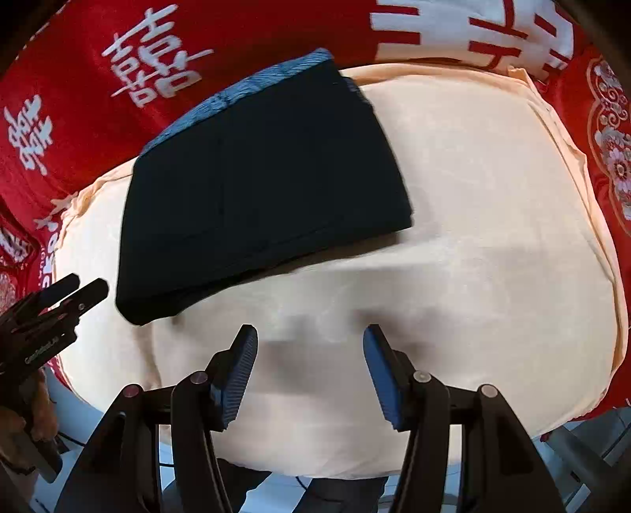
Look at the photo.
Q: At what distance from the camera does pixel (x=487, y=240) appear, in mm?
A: 177mm
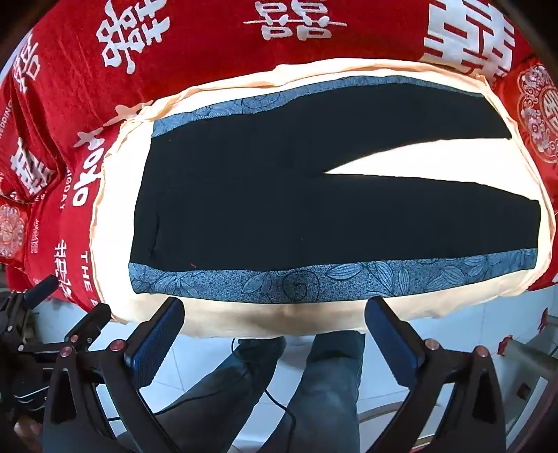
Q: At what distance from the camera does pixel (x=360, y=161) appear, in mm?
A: 287mm
